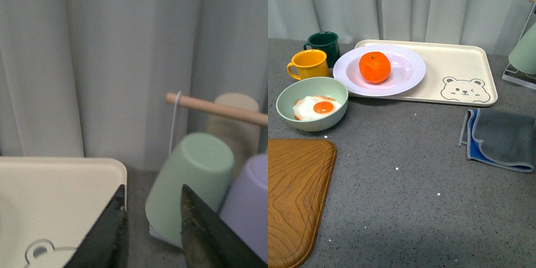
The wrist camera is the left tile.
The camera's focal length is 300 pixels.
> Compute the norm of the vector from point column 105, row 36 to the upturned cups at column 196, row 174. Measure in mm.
Around 228 mm, point to point.
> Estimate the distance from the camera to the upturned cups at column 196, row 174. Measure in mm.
Close to 277 mm.
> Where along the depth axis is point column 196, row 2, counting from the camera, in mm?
That's 371 mm.
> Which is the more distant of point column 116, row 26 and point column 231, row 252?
The more distant is point column 116, row 26.
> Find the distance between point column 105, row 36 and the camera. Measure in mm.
It's roughly 395 mm from the lens.
